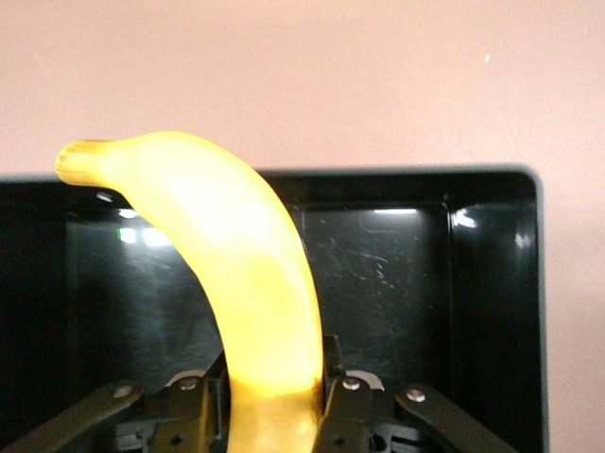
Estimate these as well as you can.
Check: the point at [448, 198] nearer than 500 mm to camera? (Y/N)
Y
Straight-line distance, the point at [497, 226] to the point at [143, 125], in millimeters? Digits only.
266
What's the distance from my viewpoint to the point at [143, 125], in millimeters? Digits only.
287
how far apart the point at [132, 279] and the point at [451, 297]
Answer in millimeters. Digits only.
246
